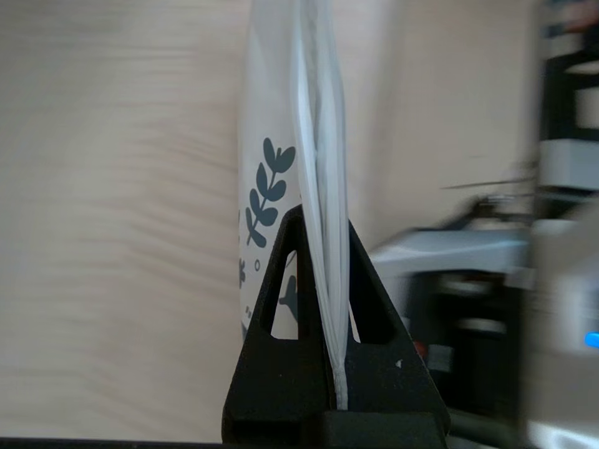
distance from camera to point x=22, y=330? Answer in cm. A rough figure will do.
approximately 20 cm
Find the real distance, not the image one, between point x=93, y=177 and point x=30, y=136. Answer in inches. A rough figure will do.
approximately 2 in
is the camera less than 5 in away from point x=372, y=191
no
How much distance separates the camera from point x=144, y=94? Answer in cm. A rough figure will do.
approximately 27 cm
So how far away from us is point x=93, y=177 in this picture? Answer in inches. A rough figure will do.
approximately 9 in
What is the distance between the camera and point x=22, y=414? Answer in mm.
approximately 190 mm
